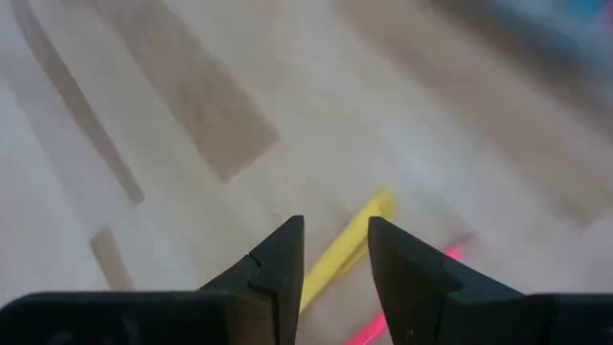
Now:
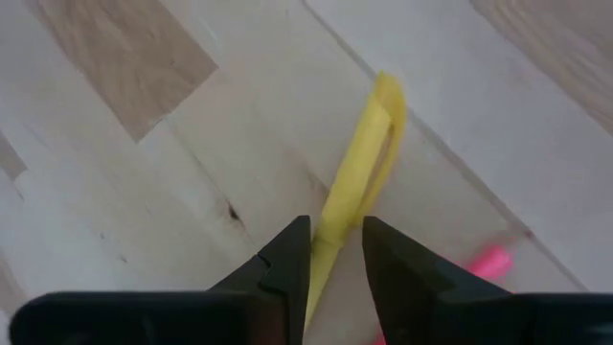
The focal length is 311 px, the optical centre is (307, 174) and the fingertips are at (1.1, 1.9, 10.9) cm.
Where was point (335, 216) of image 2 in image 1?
[348, 239]
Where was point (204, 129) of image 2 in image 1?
[269, 179]
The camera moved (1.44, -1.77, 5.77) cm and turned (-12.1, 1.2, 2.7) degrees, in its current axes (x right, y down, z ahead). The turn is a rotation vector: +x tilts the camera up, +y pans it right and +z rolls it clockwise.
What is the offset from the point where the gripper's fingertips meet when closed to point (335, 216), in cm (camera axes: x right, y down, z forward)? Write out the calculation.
Match in image 1: (348, 239)
Lens distortion: small
Corrected for the turn = (348, 239) rotated by (12.1, -1.2, -2.7) degrees = (342, 171)
Disparity in y = 171 − 216 = -45 px
Pixels from centre = 171 − 174 = -3 px
Depth = (focal length × move down − pixels from centre × move ahead) / disparity = (311 × (-1.77) − (-3) × 5.77) / (-45) = (-550.47 − (-17.31)) / (-45) = -533.16 / (-45) = 11.8 cm
Right of the camera = (x − centre x) × depth / focal length = (335 − 307) × 11.8 / 311 = 1.1 cm
Down from the camera = (y − centre y) × depth / focal length = (216 − 174) × 11.8 / 311 = 1.6 cm
From the fingertips = (right, down, depth) − fingertips = (1.1, 1.6, 11.8) − (1.1, 1.9, 10.9) = (0.0, -0.3, 0.9) cm
Between the fingers? maybe
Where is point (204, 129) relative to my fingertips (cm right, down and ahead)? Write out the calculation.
Match in image 1: (269, 179)
Lens distortion: small
Corrected for the turn = (269, 179) rotated by (12.1, -1.2, -2.7) degrees = (260, 114)
Disparity in x = 260 − 204 = 56 px
Pixels from centre = 260 − 307 = -47 px
Depth = (focal length × move right − pixels from centre × move ahead) / disparity = (311 × 1.44 − (-47) × 5.77) / 56 = (447.84 − (-271.19)) / 56 = 719.03 / 56 = 12.8 cm
Right of the camera = (x − centre x) × depth / focal length = (204 − 307) × 12.8 / 311 = -4.2 cm
Down from the camera = (y − centre y) × depth / focal length = (129 − 174) × 12.8 / 311 = -1.9 cm
From the fingertips = (right, down, depth) − fingertips = (-4.2, -1.9, 12.8) − (1.1, 1.9, 10.9) = (-5.3, -3.8, 1.9) cm
Between the fingers? no
